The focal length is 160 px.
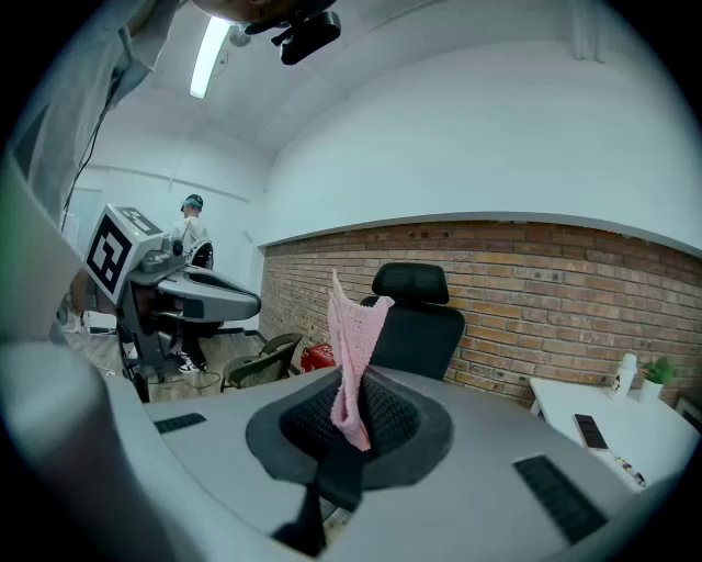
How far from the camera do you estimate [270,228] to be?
7.246 feet

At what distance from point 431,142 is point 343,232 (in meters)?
0.952

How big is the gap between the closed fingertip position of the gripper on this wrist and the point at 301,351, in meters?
1.837

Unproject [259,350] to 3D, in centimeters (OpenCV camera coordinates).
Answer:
(-136.6, 101.6, 215.5)

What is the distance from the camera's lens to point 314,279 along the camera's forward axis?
164.0 centimetres

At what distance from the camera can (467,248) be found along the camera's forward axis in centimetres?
79.0

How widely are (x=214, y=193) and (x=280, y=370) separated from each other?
9.609ft

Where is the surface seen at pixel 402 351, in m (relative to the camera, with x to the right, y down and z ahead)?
(0.261, 0.370, 0.818)

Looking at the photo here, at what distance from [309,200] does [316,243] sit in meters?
0.450

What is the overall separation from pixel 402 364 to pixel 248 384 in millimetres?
969

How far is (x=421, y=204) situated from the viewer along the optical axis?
0.836 metres

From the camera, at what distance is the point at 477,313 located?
73.1cm

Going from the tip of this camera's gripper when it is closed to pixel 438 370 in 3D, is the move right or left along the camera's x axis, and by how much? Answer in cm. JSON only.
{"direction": "right", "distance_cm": 42.4}

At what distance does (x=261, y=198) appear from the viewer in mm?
2638

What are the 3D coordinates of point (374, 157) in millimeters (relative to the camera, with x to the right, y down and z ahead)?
(169, -944, 1087)

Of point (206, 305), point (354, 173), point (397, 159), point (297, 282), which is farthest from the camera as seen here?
point (297, 282)

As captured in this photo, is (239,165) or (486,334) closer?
(486,334)

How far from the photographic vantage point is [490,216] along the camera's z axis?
0.654m

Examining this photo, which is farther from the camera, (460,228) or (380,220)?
(380,220)

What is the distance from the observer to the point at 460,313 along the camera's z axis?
751mm

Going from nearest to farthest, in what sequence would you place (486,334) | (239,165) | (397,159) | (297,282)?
(486,334) → (397,159) → (297,282) → (239,165)

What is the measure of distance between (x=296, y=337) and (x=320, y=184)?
55.69 inches

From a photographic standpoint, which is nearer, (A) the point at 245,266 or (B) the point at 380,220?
(B) the point at 380,220

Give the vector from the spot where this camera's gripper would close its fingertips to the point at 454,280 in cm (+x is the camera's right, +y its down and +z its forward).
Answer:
(56.6, -5.9, 72.0)

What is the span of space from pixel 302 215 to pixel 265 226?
1101 mm

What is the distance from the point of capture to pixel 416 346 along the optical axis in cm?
79.6

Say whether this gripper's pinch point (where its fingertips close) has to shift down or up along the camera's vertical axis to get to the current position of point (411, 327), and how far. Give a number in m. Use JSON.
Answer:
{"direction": "down", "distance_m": 0.193}
